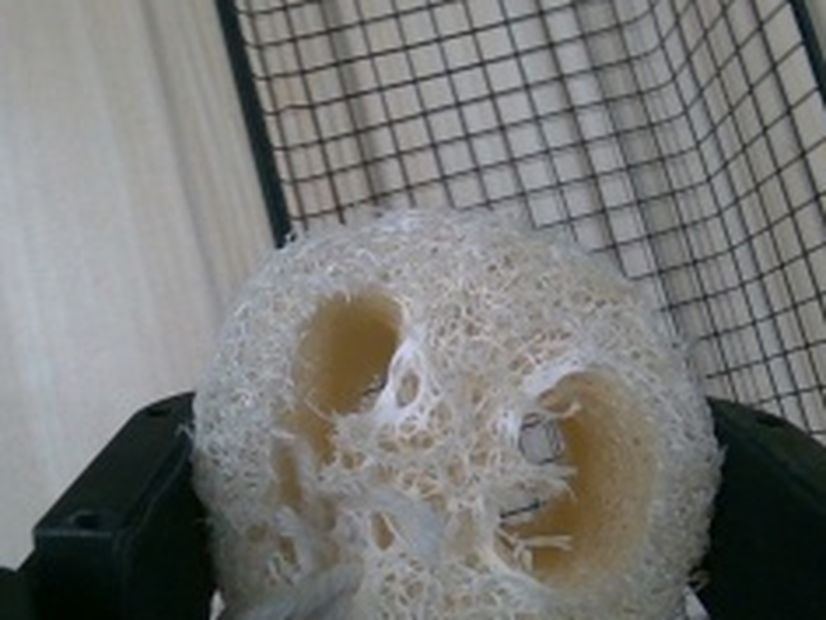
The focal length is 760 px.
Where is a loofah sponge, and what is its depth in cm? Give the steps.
Position in the image: (456, 464)
Opposite edges: (197, 471), (715, 471)
Apparent size = 715 - 197 = 518 px
Actual size ≈ 5.3 cm
Depth = focal length * actual size / apparent size = 760 * 5.3 / 518 = 7.8 cm
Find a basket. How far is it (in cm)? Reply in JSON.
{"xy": [596, 96], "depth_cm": 27.3}
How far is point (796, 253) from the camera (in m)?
0.27
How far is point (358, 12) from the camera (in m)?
0.28
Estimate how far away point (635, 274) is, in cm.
26.6
